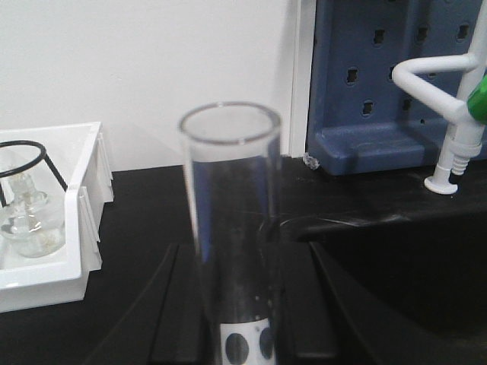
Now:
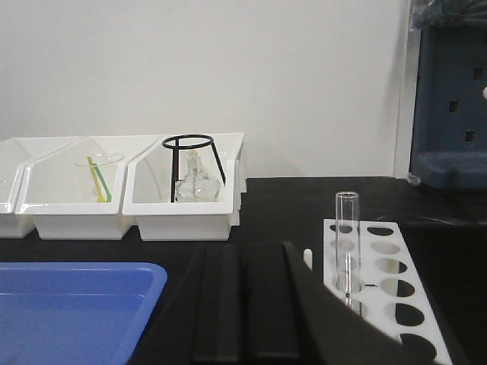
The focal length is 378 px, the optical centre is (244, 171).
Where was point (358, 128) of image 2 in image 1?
[248, 103]
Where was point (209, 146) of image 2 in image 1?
[42, 162]
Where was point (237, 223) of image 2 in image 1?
[98, 267]
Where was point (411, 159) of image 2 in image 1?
[307, 136]
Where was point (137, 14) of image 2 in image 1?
out of view
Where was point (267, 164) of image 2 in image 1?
[139, 152]
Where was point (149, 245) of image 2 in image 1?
out of view
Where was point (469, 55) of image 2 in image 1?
[371, 14]
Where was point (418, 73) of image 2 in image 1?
[314, 35]
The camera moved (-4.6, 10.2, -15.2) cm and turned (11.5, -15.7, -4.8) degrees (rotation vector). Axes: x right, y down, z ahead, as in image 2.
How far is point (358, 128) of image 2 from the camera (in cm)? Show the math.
Match in image 1: (248, 103)
Lens distortion: small
With the camera's turn undone = (248, 103) rotated by (-11.5, 15.7, 4.8) degrees = (357, 184)
Parallax in y = 184 - 128 = 56 px
Pixels from centre = 184 - 171 = 13 px
Depth = (focal length * move down - pixels from centre * move ahead) / parallax = (378 * 10.2 - 13 * (-15.2)) / 56 = (3855.6 - (-197.6)) / 56 = 4053.2 / 56 = 72.4 cm
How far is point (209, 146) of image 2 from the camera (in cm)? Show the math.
Match in image 1: (42, 162)
Lens distortion: small
With the camera's turn undone = (42, 162) rotated by (-11.5, 15.7, 4.8) degrees = (158, 225)
Parallax in y = 225 - 146 = 79 px
Pixels from centre = 225 - 171 = 54 px
Depth = (focal length * move down - pixels from centre * move ahead) / parallax = (378 * 10.2 - 54 * (-15.2)) / 79 = (3855.6 - (-820.8)) / 79 = 4676.4 / 79 = 59.2 cm
